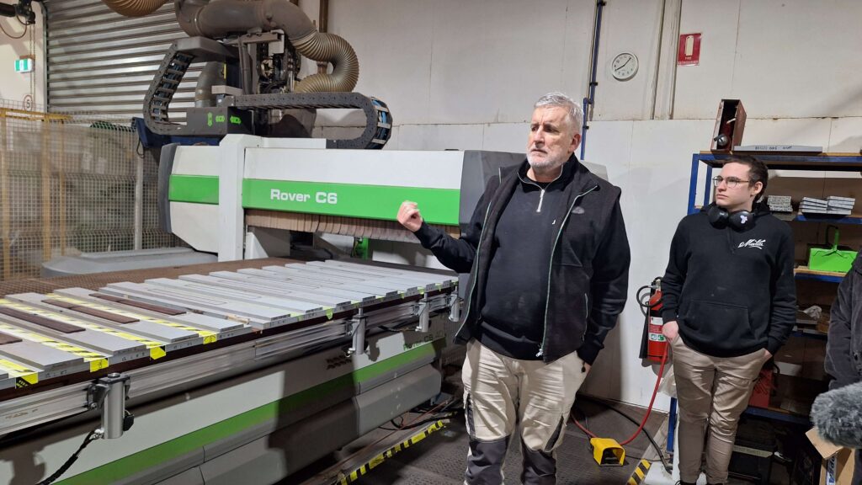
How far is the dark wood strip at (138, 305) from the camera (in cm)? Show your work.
Endpoints: (90, 294), (184, 314)
Physical span ~ 31.2 cm
Span in the image = sqrt((184 - 90)**2 + (314 - 294)**2) = 96 px
Focal length ~ 560 px
Depth = focal length * physical span / span in the image = 560 * 31.2 / 96 = 182.0 cm
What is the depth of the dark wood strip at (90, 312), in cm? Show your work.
Endpoints: (43, 300), (133, 322)
Physical span ~ 28.5 cm
Span in the image = sqrt((133 - 43)**2 + (322 - 300)**2) = 93 px
Depth = focal length * physical span / span in the image = 560 * 28.5 / 93 = 171.6 cm
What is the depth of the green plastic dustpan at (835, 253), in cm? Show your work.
Endpoints: (808, 252), (856, 252)
Physical span ~ 23.4 cm
Span in the image = 856 - 808 = 48 px
Depth = focal length * physical span / span in the image = 560 * 23.4 / 48 = 273.0 cm
